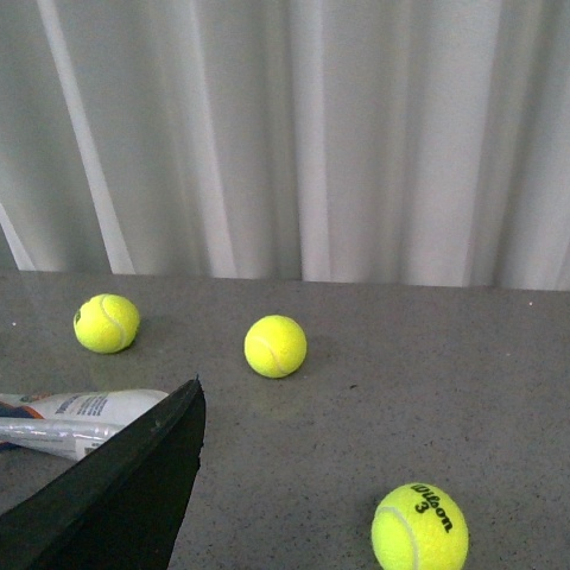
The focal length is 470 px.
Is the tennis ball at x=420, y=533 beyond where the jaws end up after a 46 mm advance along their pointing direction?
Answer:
Yes.
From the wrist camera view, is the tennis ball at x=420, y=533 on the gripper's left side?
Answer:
No.
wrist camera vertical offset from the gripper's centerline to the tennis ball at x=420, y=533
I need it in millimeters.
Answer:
Down by 222 mm.
